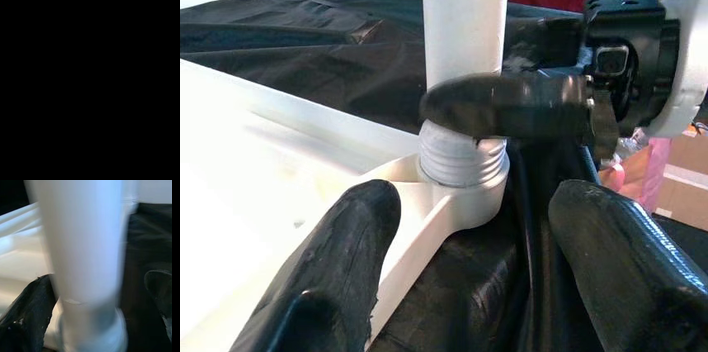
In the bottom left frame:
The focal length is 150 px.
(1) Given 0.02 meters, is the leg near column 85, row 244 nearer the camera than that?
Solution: no
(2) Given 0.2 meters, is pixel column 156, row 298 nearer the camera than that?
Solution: yes
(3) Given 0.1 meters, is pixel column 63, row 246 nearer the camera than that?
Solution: yes
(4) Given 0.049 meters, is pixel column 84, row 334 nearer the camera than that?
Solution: no
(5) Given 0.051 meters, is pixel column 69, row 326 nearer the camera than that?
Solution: no
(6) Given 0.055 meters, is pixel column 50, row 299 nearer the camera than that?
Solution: no
